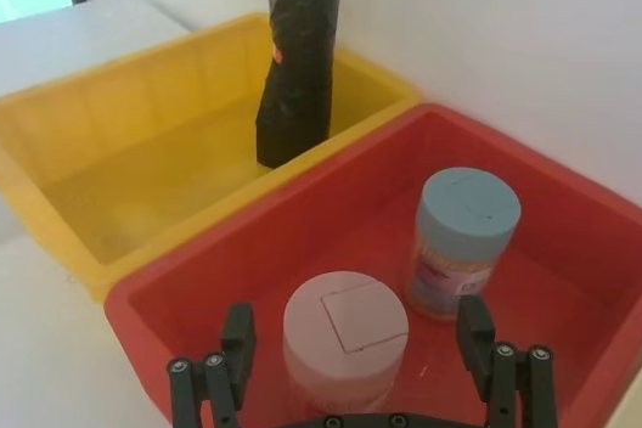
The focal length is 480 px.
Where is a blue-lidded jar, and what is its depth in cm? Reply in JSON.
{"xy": [468, 218], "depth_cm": 22.6}
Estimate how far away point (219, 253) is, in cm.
23.2
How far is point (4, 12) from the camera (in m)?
1.047
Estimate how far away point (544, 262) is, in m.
0.301
